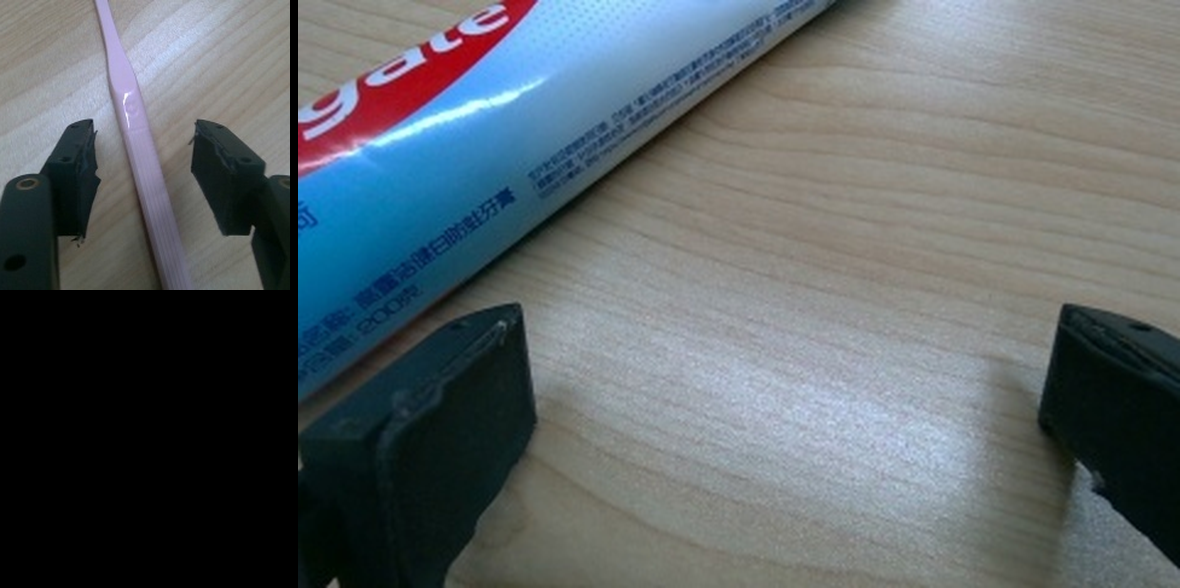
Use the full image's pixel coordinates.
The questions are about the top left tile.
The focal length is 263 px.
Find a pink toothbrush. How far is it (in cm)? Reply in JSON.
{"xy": [138, 139], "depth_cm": 11.8}
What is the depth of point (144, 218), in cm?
11.9
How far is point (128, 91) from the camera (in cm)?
12.0
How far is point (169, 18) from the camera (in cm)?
12.8
